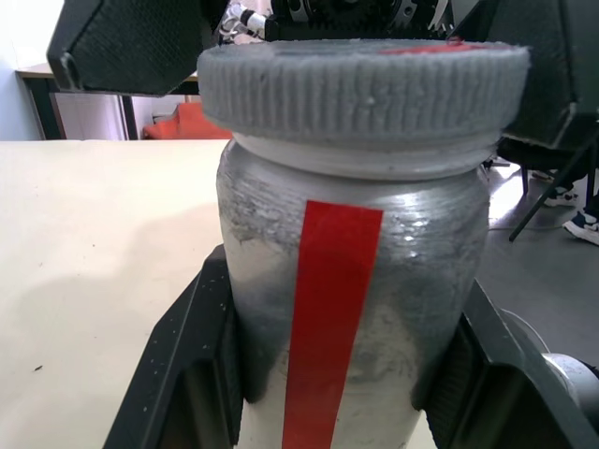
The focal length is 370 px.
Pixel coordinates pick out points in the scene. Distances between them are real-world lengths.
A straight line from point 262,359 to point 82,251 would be 0.315 metres long.
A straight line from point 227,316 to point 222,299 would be 0.004 metres long.
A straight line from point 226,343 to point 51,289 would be 0.281 metres long.
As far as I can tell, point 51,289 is 0.277 metres from the camera.
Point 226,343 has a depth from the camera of 0.062 metres.
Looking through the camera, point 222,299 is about 0.066 metres away.
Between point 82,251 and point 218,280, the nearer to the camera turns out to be point 218,280.
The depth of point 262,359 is 0.065 metres.
